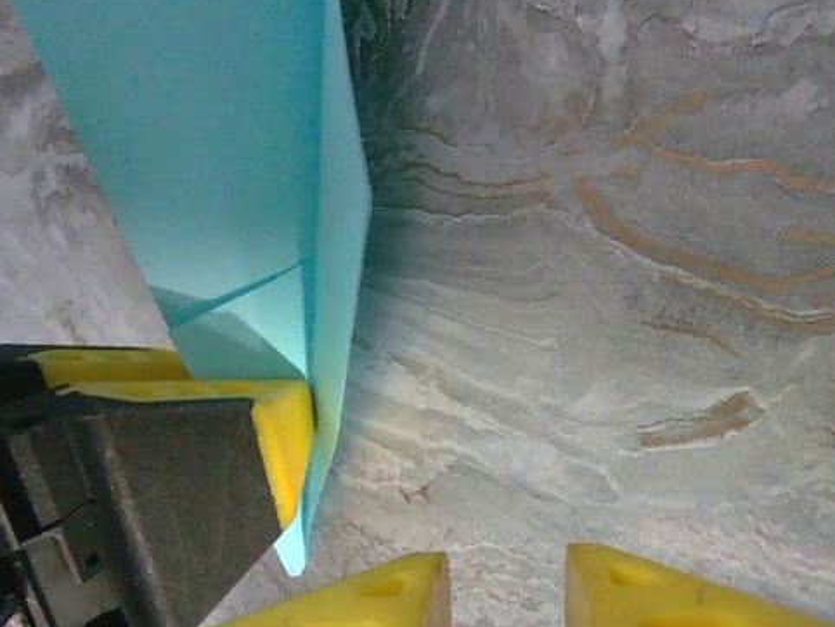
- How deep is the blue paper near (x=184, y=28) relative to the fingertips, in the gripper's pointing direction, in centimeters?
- Approx. 8.8 centimeters.
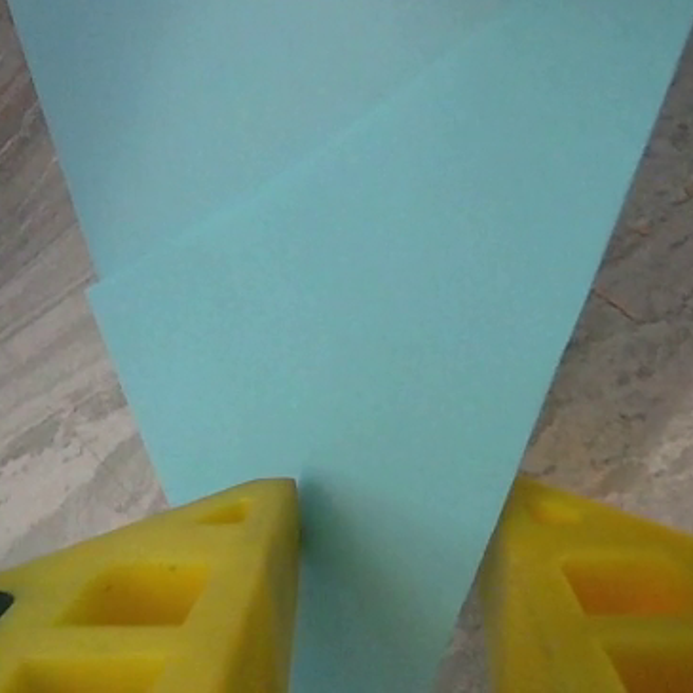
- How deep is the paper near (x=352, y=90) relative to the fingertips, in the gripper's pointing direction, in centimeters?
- Approx. 3.1 centimeters.
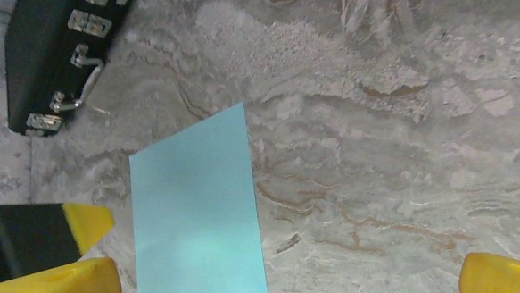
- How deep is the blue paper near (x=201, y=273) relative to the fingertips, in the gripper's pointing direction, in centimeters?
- Approx. 15.0 centimeters.
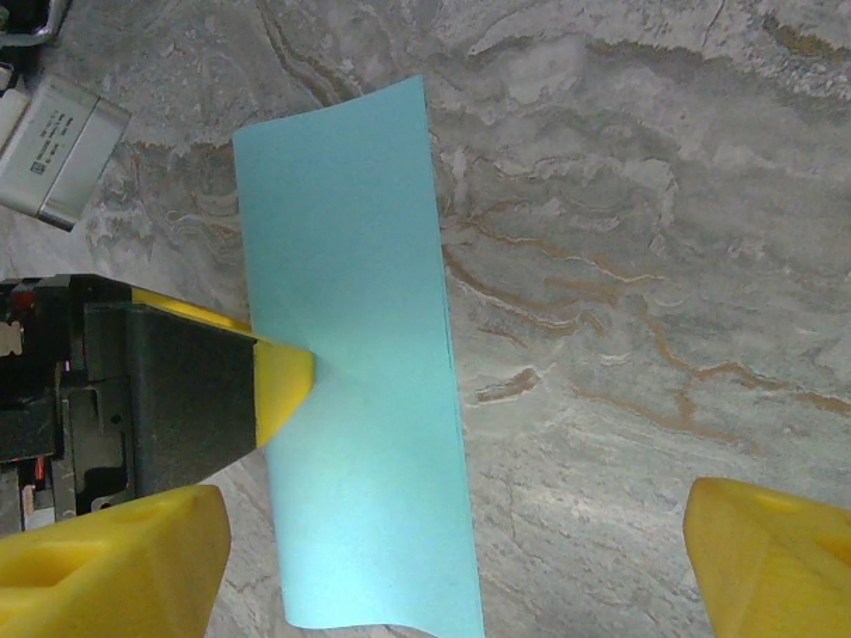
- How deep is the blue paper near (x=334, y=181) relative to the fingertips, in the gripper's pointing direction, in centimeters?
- Approx. 14.1 centimeters.
